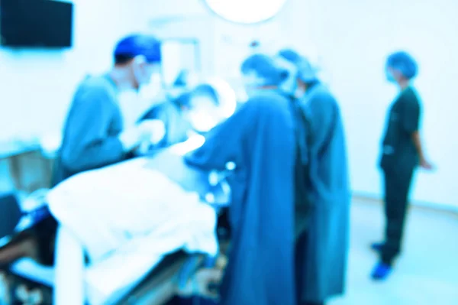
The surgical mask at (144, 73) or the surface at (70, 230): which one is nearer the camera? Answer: The surface at (70, 230)
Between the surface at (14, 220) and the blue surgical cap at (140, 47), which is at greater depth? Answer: The blue surgical cap at (140, 47)
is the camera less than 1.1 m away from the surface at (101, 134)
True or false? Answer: False
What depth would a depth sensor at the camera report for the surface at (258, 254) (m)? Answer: 2.63 m
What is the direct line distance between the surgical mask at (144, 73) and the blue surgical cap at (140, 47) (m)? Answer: 0.14 m
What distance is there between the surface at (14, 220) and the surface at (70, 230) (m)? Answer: 0.31 m
